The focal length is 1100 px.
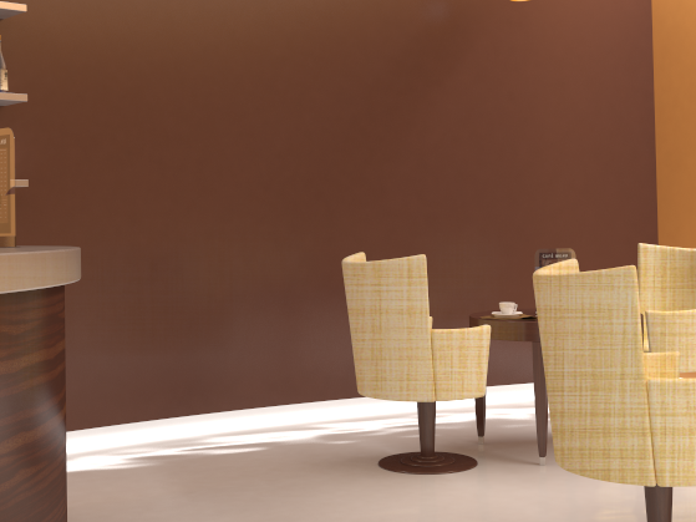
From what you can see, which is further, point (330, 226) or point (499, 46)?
point (499, 46)

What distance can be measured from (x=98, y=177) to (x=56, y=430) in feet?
9.50

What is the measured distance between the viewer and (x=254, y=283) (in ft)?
21.3

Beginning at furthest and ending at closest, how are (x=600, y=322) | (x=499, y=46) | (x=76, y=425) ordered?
(x=499, y=46) → (x=76, y=425) → (x=600, y=322)

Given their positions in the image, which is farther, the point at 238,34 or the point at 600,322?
the point at 238,34

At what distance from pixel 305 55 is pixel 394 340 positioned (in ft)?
7.48

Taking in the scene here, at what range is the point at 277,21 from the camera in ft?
21.4

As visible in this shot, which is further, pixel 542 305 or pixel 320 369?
pixel 320 369

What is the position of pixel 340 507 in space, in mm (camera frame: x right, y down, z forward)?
(-31, 1006, 4590)

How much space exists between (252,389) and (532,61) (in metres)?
2.83

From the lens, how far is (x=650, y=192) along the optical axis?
7.56 metres

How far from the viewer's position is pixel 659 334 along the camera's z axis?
5.80 meters

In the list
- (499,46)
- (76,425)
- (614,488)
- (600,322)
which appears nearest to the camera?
(600,322)

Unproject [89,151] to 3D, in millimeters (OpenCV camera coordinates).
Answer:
(-1390, -589, 5900)

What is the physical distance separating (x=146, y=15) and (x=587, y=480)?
339 cm

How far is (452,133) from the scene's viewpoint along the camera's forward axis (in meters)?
7.05

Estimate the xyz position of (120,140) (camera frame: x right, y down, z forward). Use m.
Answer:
(-1.25, -0.66, 6.01)

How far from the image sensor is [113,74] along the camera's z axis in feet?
19.6

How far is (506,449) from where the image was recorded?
5.70 meters

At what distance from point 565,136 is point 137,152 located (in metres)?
2.92

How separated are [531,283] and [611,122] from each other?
4.09 ft

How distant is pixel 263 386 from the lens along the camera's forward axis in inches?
257

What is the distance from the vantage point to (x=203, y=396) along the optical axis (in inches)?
249
